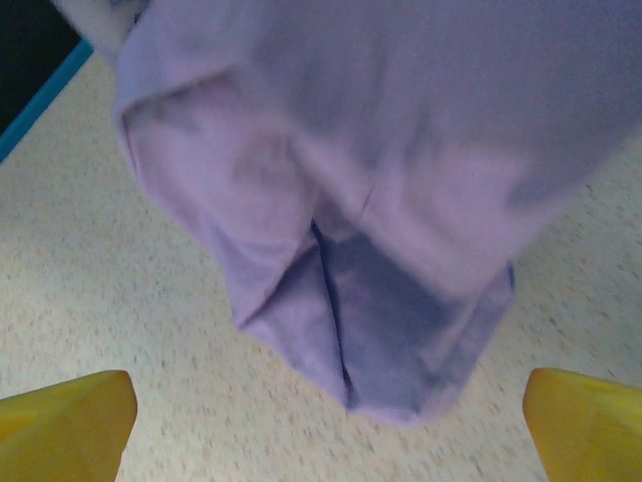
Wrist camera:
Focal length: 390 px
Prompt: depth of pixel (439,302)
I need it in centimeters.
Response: Close to 23.5 centimeters.

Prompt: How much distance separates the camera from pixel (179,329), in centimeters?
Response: Roughly 31.0 centimeters.

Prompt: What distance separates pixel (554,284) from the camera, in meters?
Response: That's 0.241 meters.

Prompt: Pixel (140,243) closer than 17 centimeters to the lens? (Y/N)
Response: N

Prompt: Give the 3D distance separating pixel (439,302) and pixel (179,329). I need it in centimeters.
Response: Around 20.1 centimeters.

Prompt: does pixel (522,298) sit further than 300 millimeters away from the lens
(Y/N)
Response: N

